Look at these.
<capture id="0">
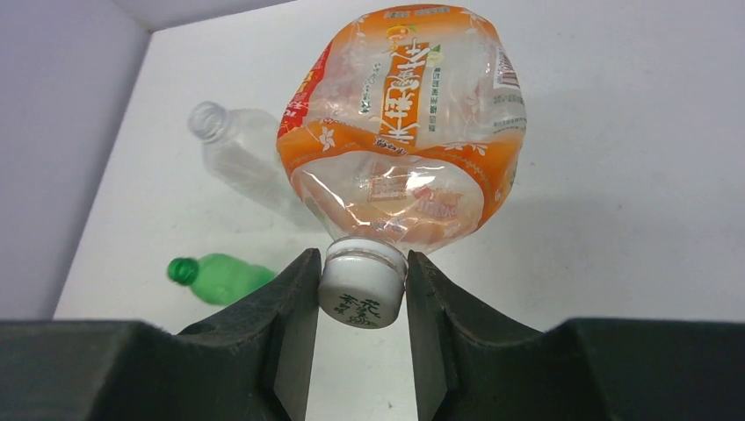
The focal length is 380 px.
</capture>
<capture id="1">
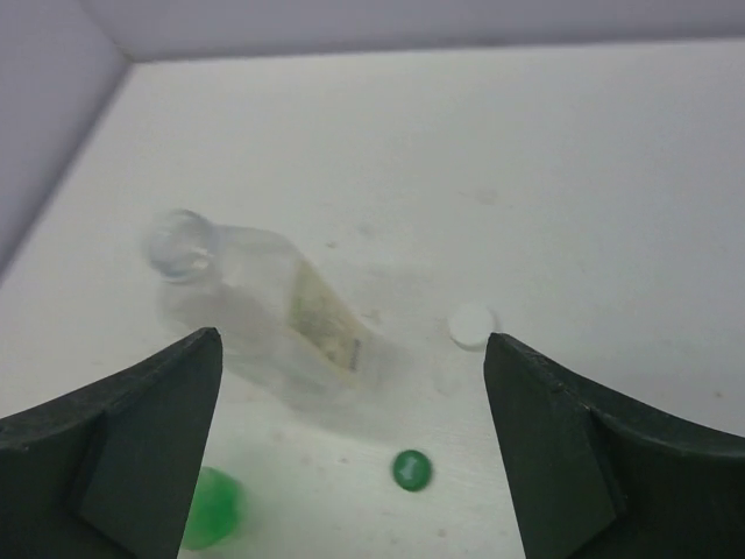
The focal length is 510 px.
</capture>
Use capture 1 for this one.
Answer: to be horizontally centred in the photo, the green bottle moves right.
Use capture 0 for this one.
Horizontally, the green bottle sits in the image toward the left.
